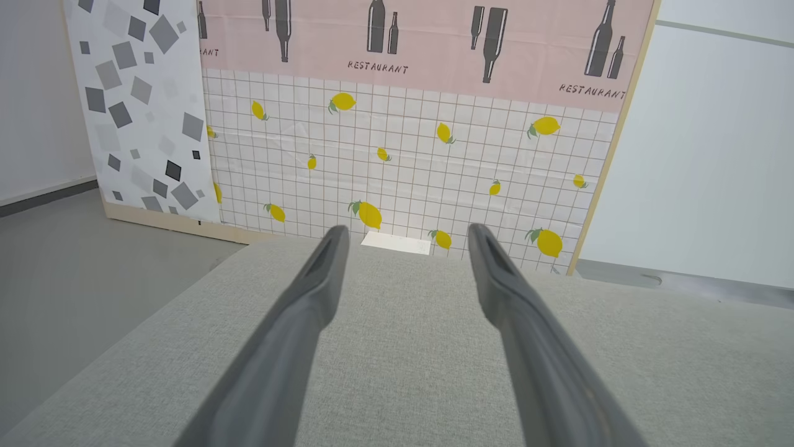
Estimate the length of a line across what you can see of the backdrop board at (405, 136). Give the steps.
True size ≈ 126.6 cm
Opposite edges: (209, 136), (615, 136)
Size in the image = 615 − 209 = 406 px
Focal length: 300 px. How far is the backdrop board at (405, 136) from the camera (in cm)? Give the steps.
Depth = focal length × true size / size in the image = 300 × 126.6 / 406 = 93.5 cm
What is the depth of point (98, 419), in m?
0.231
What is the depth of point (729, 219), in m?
1.002
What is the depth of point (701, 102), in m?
0.893
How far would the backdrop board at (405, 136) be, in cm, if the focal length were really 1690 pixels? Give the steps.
Depth = focal length × true size / size in the image = 1690 × 126.6 / 406 = 527.0 cm
